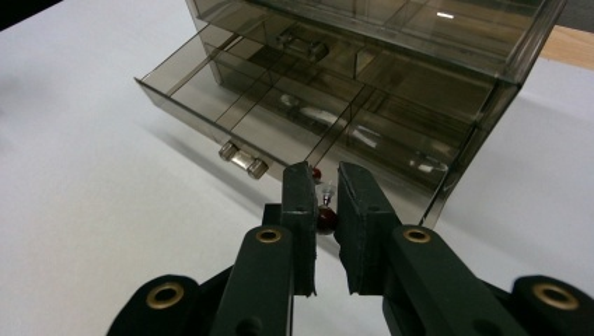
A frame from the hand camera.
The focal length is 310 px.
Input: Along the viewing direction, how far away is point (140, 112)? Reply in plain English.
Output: The camera is separated from point (140, 112) by 29.8cm.
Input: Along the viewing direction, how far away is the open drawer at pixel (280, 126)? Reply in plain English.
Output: The camera is separated from the open drawer at pixel (280, 126) by 26.8cm.
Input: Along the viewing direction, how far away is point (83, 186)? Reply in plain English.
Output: The camera is separated from point (83, 186) by 25.3cm.
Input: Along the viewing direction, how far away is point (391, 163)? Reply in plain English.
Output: The camera is separated from point (391, 163) by 23.1cm.
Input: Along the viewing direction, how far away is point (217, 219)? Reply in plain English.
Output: The camera is separated from point (217, 219) by 22.3cm.
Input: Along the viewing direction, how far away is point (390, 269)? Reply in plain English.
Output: The camera is separated from point (390, 269) by 7.2cm.
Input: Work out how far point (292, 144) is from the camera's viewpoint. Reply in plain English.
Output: From the lens, point (292, 144) is about 25.5cm away.
